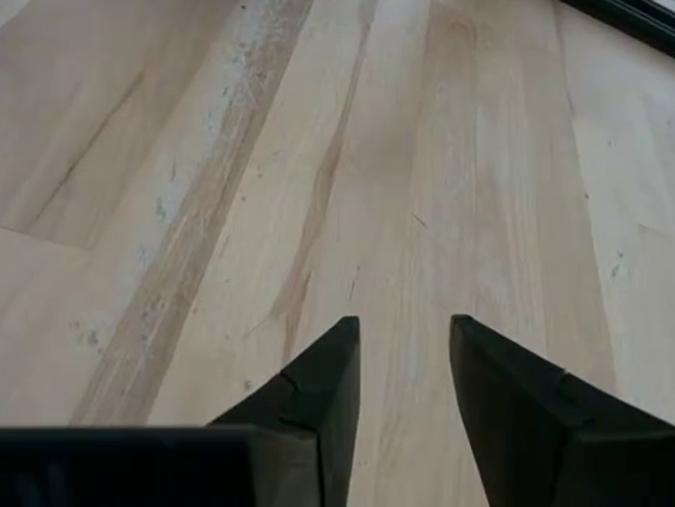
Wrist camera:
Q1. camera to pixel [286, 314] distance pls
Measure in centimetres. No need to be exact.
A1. 21 cm

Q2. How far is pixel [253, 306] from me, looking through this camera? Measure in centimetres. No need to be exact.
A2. 21 cm

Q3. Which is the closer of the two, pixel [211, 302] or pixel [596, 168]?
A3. pixel [211, 302]

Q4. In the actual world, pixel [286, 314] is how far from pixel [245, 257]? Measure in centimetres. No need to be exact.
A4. 3 cm

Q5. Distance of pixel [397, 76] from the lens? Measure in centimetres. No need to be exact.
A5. 33 cm

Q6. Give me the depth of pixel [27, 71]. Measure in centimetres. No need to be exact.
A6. 23 cm

